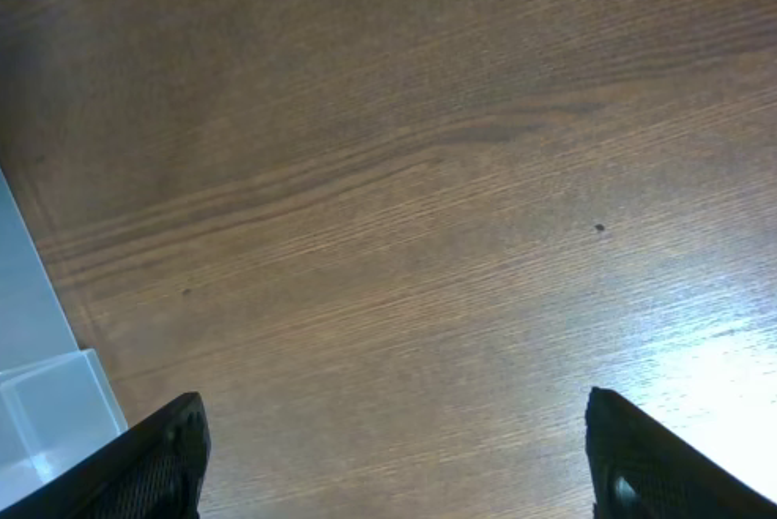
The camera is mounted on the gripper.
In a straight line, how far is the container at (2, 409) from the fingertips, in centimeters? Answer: 37.6 cm.
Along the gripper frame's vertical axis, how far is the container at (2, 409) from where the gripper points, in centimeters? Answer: Down by 18.4 cm.
